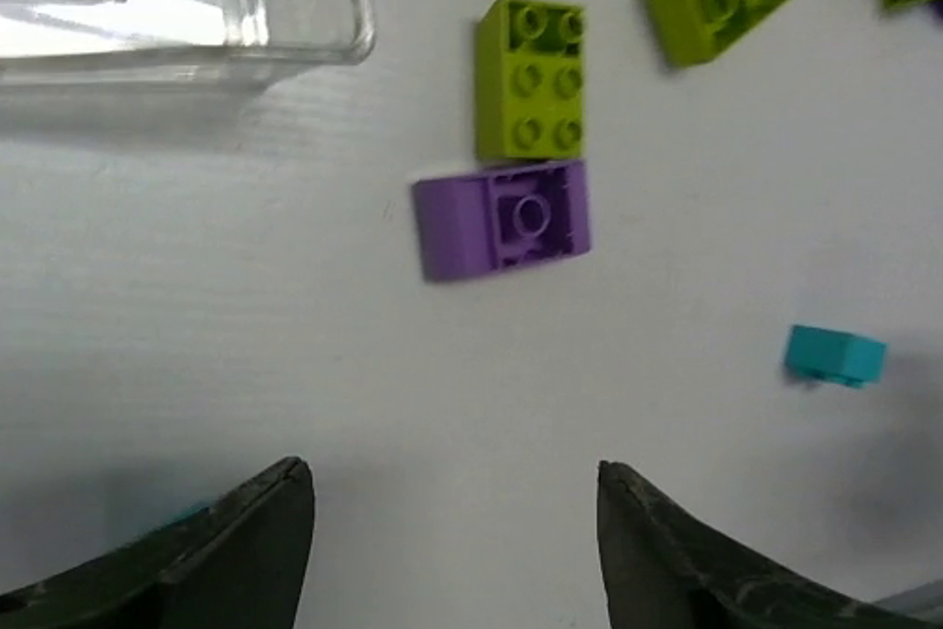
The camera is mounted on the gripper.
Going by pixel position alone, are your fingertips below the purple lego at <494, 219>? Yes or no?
Yes

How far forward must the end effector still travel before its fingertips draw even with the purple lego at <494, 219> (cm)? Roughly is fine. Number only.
11

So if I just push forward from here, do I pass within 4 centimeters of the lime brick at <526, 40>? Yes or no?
Yes

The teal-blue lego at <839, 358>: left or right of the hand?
right

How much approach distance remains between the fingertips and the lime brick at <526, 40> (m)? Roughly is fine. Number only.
0.15

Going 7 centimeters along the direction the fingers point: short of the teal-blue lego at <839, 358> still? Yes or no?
Yes

